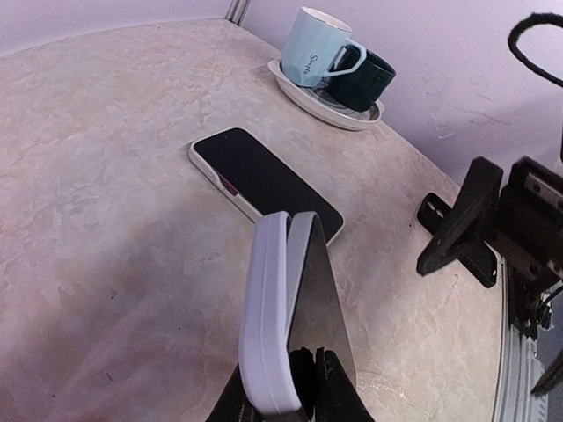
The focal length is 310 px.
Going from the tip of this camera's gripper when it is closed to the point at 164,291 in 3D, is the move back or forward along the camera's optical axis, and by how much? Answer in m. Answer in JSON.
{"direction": "forward", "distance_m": 0.094}

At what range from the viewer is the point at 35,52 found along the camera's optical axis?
0.926ft

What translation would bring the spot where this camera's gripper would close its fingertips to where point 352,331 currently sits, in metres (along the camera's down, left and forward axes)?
(0.042, -0.053, 0.132)

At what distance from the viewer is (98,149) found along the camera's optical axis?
0.236 m

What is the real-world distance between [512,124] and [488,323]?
0.391m

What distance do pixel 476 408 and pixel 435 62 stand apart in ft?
1.828

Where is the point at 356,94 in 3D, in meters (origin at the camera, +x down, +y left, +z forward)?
(-0.183, -0.116, 0.454)

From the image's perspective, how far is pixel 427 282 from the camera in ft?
0.983

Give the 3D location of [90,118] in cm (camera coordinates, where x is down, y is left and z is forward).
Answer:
(-9.1, 18.7, 25.4)

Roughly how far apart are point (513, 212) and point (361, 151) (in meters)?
0.273

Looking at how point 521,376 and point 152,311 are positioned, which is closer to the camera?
point 152,311

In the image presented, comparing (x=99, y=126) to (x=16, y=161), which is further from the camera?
(x=99, y=126)

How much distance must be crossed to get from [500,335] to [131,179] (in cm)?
43.3

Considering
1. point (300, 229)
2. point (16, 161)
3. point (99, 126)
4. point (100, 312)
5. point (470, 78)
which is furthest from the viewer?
point (470, 78)

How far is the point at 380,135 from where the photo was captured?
19.04 inches

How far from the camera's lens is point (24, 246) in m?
0.158

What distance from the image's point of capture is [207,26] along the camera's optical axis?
51.6 cm

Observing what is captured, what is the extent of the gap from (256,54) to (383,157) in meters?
0.285

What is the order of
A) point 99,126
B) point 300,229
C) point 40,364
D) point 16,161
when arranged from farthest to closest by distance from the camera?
1. point 99,126
2. point 16,161
3. point 40,364
4. point 300,229

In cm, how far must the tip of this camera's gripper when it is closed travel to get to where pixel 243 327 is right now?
3.3

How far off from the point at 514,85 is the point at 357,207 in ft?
1.396

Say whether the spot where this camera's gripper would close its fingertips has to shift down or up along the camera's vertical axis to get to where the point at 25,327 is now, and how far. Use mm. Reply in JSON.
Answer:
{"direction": "down", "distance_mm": 18}

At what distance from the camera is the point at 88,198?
204 millimetres

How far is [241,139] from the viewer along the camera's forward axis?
0.984 ft

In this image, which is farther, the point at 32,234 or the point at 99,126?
the point at 99,126

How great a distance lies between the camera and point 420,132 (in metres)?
0.579

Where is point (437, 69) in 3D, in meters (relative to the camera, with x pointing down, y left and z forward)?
(-0.269, -0.295, 0.498)
